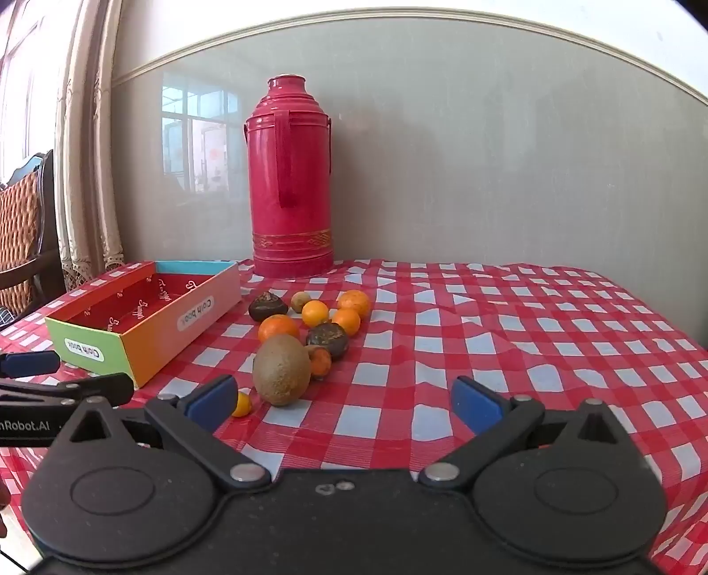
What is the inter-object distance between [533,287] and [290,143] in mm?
450

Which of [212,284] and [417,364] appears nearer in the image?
[417,364]

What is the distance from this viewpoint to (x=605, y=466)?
0.046 meters

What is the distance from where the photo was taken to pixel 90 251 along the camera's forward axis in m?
0.673

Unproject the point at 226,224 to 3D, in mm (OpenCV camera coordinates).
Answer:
(-271, -173, 705)

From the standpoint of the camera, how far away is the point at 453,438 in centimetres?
20.4

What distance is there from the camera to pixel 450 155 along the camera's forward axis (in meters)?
0.576

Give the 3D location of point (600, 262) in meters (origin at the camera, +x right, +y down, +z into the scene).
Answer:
(0.573, -0.085, 0.575)

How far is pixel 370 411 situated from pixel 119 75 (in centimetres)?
105.8

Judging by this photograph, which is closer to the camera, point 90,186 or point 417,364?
point 417,364

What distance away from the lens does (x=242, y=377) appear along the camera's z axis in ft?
0.945

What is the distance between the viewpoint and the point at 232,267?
0.431m

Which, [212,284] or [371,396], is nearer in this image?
[371,396]

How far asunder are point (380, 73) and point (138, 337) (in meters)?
0.617

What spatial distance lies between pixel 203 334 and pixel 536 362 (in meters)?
0.369

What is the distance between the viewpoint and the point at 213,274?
463mm

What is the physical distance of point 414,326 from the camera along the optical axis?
377 mm
